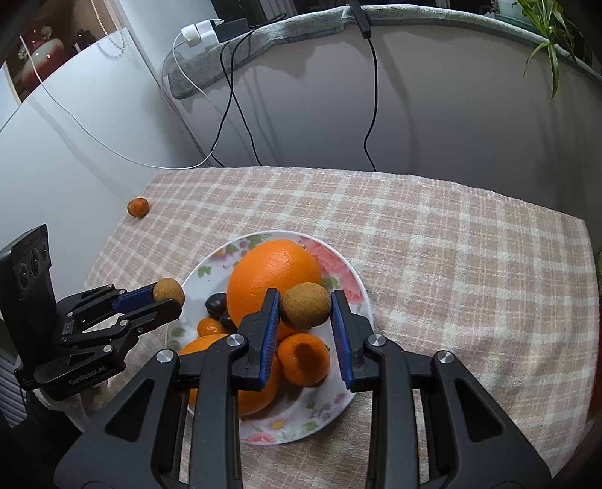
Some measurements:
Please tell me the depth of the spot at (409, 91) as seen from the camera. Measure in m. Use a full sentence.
From the viewpoint of this photo, the spot at (409, 91) is 0.271 metres away.
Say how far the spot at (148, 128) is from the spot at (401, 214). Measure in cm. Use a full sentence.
The vector from the spot at (148, 128) to the spot at (401, 214) has a length of 56.4 centimetres.
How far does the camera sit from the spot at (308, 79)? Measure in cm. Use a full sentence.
From the viewpoint of this photo, the spot at (308, 79) is 31.8 centimetres away.
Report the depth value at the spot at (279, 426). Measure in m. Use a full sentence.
The range from the camera to the spot at (279, 426) is 0.116 metres.
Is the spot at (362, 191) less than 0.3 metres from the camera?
Yes
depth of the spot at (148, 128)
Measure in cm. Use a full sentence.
Measured from the camera, the spot at (148, 128) is 41.8 centimetres away.
